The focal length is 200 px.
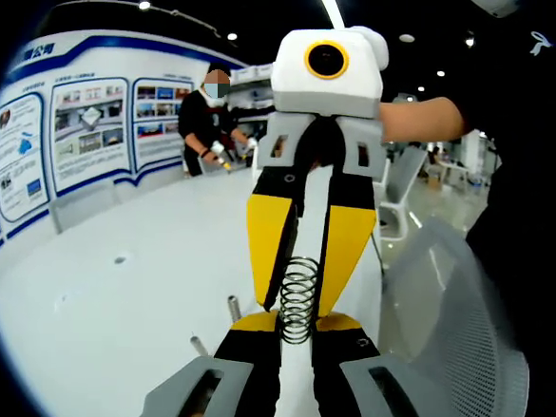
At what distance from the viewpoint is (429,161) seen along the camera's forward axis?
12.262 feet

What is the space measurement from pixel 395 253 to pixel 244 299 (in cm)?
86.4

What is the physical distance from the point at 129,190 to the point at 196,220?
1.84 m

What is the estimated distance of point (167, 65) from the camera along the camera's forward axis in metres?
1.78

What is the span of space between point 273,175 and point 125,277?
18.07 inches

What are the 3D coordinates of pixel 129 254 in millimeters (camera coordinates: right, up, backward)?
(-411, -120, -435)

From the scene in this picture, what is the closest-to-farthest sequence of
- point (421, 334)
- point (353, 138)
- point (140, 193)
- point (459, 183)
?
point (353, 138) → point (421, 334) → point (140, 193) → point (459, 183)

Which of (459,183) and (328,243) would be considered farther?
(459,183)

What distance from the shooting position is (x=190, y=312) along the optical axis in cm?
28.6

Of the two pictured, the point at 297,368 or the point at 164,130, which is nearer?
the point at 297,368

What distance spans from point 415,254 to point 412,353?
180mm

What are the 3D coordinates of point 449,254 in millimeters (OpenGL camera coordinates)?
(257, -67, -217)

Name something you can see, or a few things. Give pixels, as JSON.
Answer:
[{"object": "spring", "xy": [299, 292]}]

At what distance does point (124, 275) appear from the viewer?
0.35m

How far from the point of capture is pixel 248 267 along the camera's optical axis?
0.41m

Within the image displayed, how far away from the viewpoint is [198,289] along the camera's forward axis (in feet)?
1.13

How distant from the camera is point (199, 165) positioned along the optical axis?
1.51m

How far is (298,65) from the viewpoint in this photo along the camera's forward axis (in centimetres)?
10.5
